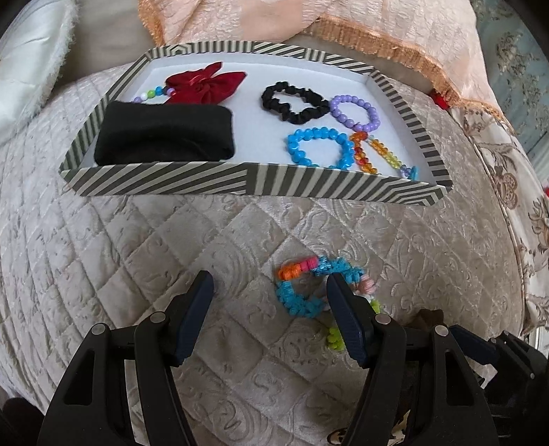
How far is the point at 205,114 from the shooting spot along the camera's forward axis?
0.14 meters

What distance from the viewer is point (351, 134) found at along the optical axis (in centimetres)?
19.7

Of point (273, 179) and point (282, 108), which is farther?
point (282, 108)

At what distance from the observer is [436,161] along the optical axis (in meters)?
0.16

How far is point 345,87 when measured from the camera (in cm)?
24.6

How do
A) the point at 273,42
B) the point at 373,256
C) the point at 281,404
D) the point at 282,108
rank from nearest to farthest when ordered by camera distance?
1. the point at 281,404
2. the point at 373,256
3. the point at 282,108
4. the point at 273,42

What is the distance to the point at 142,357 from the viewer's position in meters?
0.05

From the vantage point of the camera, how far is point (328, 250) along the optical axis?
0.460 feet

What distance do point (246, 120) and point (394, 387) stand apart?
209 mm

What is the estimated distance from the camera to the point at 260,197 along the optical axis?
0.496ft

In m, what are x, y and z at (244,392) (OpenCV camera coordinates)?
(-0.016, 0.094, 0.093)

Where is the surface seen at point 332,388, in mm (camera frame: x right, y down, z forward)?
(35, 99, 98)

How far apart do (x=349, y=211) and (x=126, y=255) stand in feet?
0.53

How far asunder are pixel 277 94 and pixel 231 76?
0.06m

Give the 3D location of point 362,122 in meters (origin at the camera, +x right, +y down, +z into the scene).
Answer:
(0.099, -0.112, 0.211)

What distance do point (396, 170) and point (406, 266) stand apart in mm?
96

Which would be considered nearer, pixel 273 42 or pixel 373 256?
pixel 373 256

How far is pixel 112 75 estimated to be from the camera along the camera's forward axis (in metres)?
0.23

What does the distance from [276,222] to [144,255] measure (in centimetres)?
9.0

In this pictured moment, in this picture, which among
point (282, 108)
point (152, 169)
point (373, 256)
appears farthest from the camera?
point (282, 108)

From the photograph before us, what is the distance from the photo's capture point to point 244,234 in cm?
13.7

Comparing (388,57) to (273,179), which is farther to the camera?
(388,57)

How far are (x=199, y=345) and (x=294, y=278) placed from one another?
2.70 inches
